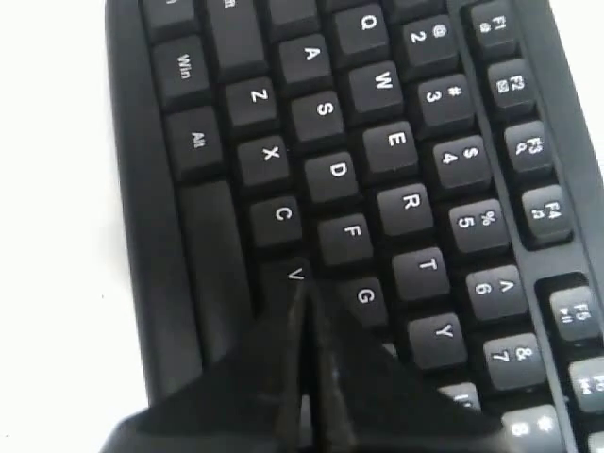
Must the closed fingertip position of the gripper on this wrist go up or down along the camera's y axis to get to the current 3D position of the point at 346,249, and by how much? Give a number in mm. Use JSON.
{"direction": "up", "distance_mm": 21}

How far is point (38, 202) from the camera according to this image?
0.167 metres

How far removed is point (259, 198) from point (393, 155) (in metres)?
0.043

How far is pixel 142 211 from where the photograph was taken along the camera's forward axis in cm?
14.8

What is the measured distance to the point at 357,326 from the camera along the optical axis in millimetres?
91

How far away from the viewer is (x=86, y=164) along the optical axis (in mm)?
167

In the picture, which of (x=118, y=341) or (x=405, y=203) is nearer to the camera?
(x=405, y=203)

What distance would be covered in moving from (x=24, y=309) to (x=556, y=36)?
0.641 ft

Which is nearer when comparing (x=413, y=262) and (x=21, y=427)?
(x=413, y=262)

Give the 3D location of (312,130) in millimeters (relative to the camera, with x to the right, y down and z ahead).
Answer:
(4, -24, 142)

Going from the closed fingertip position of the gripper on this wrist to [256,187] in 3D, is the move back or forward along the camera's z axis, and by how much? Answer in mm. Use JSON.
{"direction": "forward", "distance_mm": 22}

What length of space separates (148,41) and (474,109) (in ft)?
0.348

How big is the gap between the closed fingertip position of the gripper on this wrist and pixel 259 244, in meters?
0.033

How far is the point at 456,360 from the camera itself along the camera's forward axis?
0.428 feet

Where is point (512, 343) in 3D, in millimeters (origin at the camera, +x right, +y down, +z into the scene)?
(58, 37, 130)

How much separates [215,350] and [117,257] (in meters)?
0.052

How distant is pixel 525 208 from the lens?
0.438 ft

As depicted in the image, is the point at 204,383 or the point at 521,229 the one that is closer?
the point at 204,383

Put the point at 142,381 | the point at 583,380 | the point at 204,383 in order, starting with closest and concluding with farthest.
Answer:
the point at 204,383, the point at 583,380, the point at 142,381

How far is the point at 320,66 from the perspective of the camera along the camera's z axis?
0.144 metres

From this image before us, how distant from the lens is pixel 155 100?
0.152m

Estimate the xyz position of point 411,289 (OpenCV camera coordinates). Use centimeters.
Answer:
(3.1, 2.3, 13.4)

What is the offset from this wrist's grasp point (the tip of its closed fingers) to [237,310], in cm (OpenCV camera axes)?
(-2.1, -0.3, 1.8)

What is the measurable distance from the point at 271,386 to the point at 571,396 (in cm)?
10.2

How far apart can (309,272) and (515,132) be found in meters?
0.073

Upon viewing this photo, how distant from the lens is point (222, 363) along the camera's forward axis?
0.075m

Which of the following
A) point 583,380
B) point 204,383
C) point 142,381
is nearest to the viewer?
point 204,383
